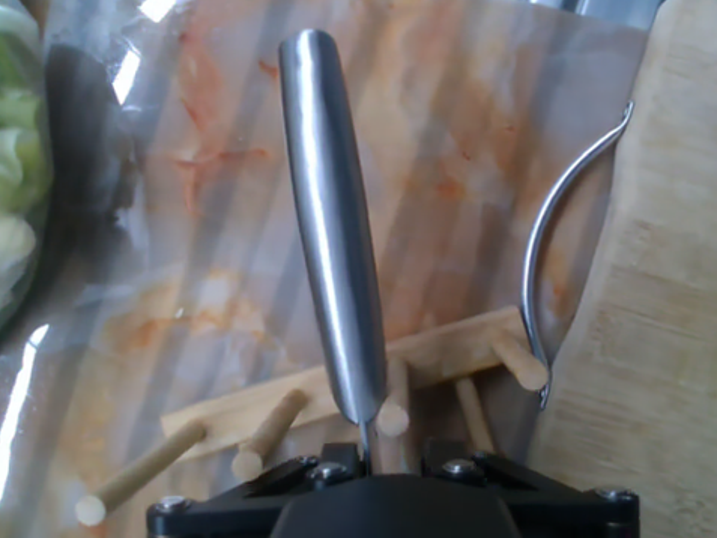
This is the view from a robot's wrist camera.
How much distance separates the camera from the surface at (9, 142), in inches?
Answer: 10.1 inches
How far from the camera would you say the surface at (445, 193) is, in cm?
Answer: 29.4 centimetres
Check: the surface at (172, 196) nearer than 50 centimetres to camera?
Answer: yes
